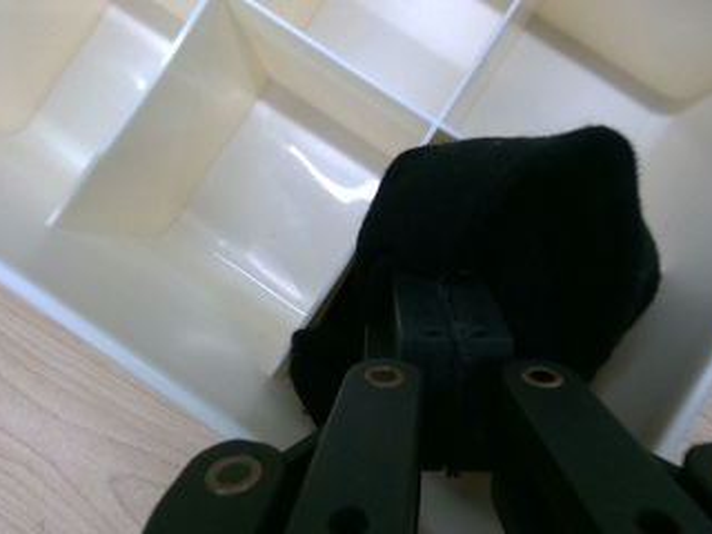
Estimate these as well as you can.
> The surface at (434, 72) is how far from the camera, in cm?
Maybe 15.0 cm.
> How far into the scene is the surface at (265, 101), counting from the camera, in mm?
I'd estimate 154 mm.
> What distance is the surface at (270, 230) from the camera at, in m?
Maybe 0.153 m.
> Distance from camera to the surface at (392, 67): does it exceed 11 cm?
Yep.
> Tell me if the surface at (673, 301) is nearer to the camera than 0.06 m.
Nope.
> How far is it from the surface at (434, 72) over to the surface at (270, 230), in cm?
That's roughly 7.1 cm.
